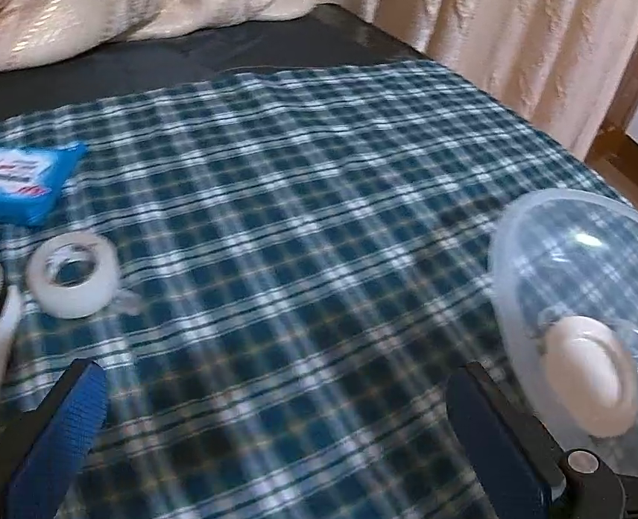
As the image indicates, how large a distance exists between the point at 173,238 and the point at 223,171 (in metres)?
0.064

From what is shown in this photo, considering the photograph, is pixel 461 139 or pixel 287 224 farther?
pixel 461 139

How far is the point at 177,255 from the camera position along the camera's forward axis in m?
0.222

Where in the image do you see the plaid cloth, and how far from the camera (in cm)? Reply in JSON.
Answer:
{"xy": [273, 194], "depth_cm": 26.6}

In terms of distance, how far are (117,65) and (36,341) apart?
276mm

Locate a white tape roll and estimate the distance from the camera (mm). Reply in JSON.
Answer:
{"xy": [71, 271], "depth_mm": 197}

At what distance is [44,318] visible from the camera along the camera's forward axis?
18.0cm

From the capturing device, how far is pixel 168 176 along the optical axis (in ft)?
0.857

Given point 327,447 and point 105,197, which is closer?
point 327,447

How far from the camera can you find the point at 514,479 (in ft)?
0.255

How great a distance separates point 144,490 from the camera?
14.4cm

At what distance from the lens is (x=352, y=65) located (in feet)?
1.387

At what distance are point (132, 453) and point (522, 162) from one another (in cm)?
34.8

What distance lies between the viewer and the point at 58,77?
0.321 meters

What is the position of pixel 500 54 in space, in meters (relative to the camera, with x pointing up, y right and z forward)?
(0.426, 0.396, 0.856)

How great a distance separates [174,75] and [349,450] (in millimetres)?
319

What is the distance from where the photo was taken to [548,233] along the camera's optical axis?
28.7cm

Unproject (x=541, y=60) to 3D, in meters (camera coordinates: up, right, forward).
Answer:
(0.441, 0.519, 0.892)

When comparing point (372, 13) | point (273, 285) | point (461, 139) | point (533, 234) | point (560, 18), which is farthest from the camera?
point (560, 18)
